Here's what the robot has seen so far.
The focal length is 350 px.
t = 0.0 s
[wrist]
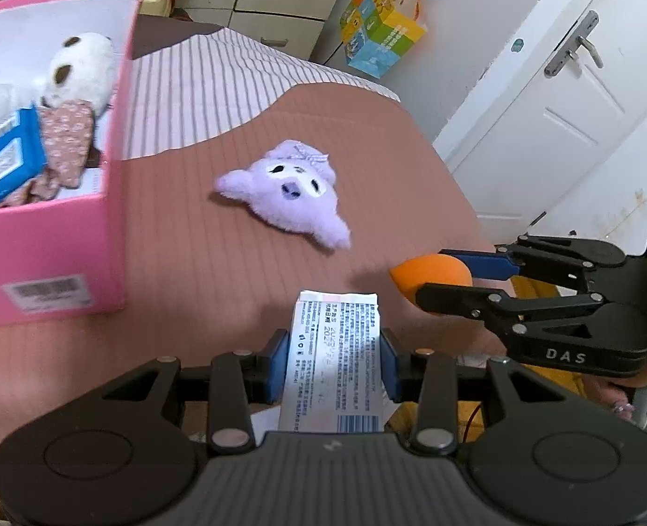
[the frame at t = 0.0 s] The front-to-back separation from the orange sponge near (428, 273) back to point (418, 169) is twenty-one centimetres.
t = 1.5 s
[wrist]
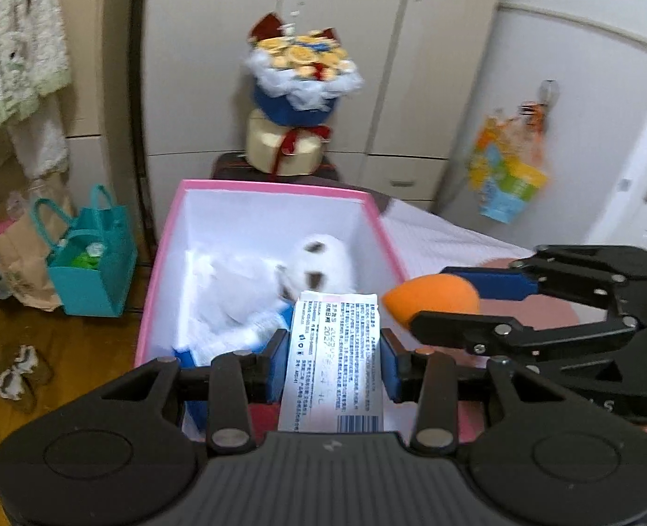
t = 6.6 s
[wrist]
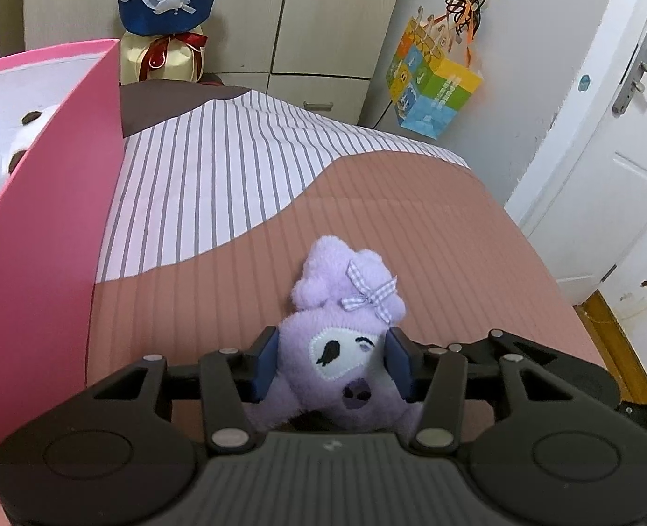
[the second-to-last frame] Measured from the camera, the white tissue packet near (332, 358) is fourteen centimetres away.
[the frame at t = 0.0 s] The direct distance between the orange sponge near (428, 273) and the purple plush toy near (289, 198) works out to twelve centimetres.
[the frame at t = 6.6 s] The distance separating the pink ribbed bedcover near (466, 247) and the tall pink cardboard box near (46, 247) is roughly thirty-one centimetres.
